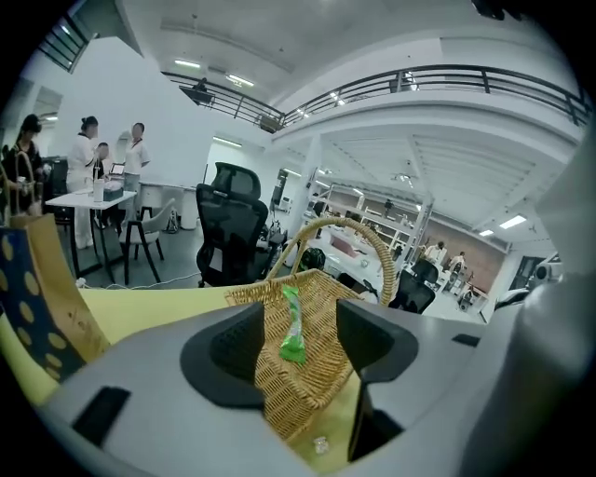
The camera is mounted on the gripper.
Prompt: Estimate the camera's range to the spot at (x=303, y=233). Report lengths in inches.
Response: 8 inches

Prompt: In terms of distance to the camera, which is greater: the green packet at (x=292, y=329) or the spot at (x=404, y=256)?
Response: the spot at (x=404, y=256)

Prompt: Compare the depth of the spot at (x=405, y=271) and the spot at (x=323, y=118); which is closer to the camera?
Response: the spot at (x=405, y=271)

